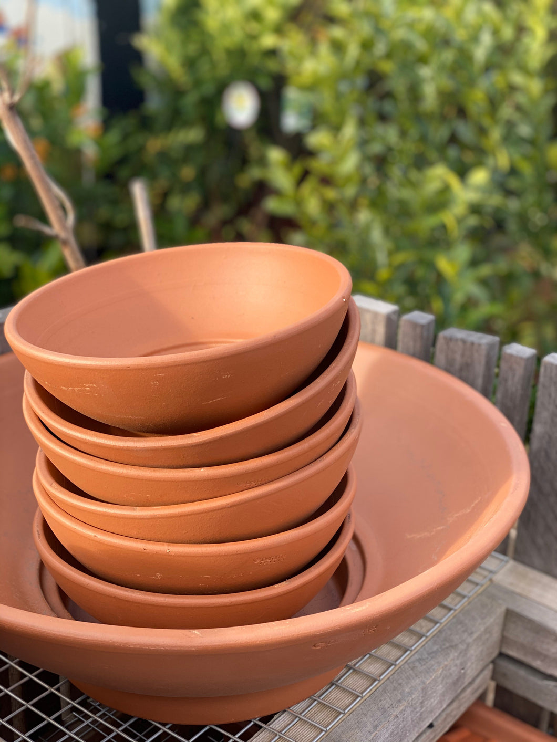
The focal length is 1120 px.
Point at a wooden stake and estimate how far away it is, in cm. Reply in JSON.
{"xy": [143, 213], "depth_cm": 130.1}
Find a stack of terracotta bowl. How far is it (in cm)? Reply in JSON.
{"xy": [193, 430], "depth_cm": 82.2}
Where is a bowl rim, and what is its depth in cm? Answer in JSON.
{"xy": [188, 355], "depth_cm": 76.9}
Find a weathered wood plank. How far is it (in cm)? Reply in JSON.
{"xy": [515, 384], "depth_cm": 113.6}
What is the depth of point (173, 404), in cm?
79.3
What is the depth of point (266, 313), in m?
0.995
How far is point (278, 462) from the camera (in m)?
0.813
